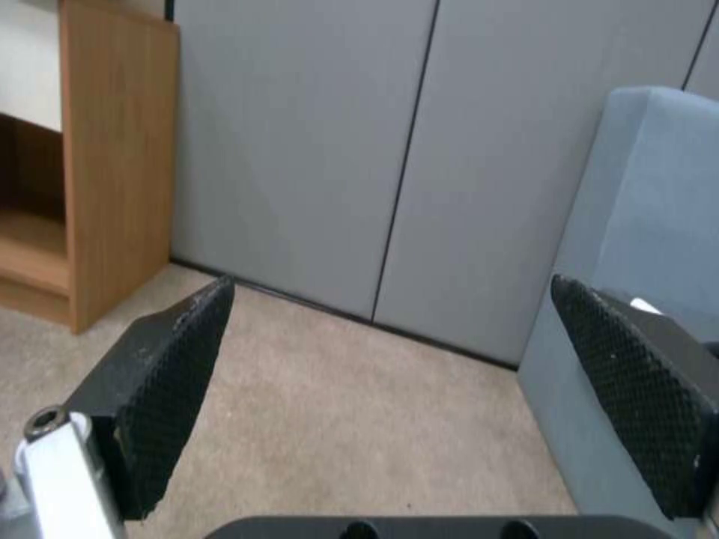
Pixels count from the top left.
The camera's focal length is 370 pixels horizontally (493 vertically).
Prompt: What's the depth to point (623, 229) (centimetres)? Reply in plain English.
Response: It's 66.9 centimetres away.

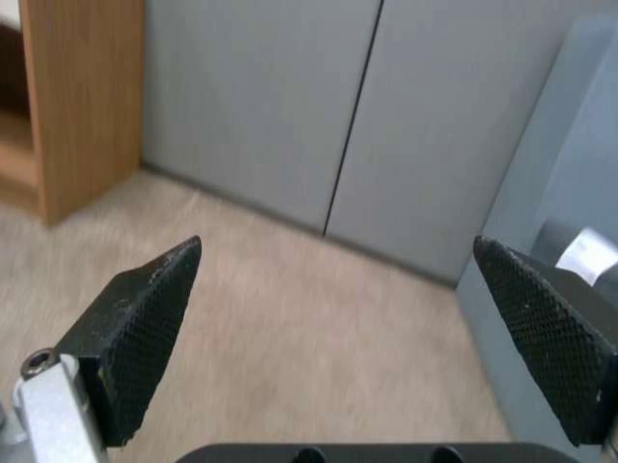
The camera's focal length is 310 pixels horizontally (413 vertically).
Prompt: What's the depth to point (387, 407) (centimetres)? Reply in plain English.
Response: It's 54.4 centimetres away.

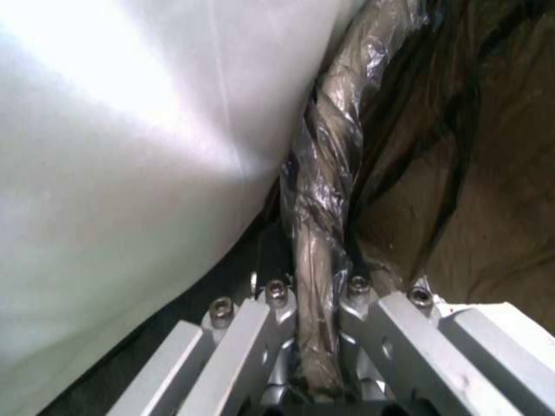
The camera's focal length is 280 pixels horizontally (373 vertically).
Prompt: What's the depth to point (488, 323) (centimetres)? Reply in plain English.
Response: It's 7.5 centimetres away.

